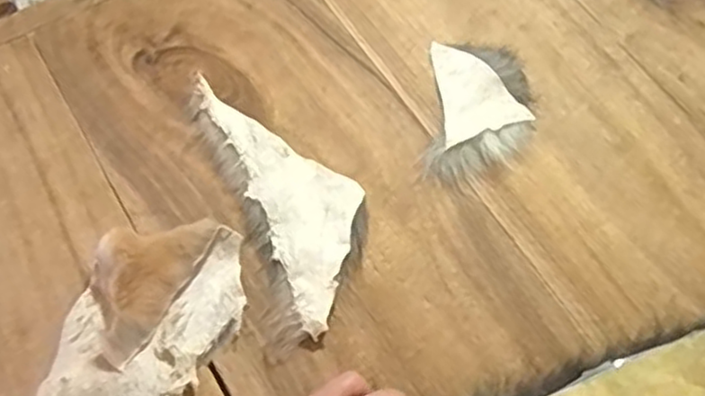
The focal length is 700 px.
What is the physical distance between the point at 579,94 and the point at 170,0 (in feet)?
1.158

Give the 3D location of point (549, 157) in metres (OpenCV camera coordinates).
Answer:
(0.149, -0.030, 0.532)

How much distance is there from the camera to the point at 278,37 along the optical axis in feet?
1.935

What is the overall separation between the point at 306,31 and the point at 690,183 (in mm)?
325

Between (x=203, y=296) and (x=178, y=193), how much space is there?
89mm

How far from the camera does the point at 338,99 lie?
22.10 inches

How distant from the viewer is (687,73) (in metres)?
0.566

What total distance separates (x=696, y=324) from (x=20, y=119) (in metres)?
0.516

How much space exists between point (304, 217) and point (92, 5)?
11.05 inches

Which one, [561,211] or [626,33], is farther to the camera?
[626,33]

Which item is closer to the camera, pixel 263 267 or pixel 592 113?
pixel 263 267

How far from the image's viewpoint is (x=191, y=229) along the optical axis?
0.477m

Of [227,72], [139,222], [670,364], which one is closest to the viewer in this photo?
[670,364]

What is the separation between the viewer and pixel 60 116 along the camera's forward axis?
0.552 m

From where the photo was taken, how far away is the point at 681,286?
485mm

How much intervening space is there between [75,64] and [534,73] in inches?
14.59

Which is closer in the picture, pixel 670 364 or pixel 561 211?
pixel 670 364

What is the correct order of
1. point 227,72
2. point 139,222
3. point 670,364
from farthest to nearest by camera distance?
point 227,72 > point 139,222 > point 670,364

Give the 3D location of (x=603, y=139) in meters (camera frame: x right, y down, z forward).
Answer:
(0.193, -0.044, 0.540)

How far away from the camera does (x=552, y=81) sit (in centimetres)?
56.4

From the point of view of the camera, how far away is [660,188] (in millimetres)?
521

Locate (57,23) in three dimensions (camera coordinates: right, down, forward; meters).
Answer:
(-0.250, -0.147, 0.596)

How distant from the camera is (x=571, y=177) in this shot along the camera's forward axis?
52.5 cm
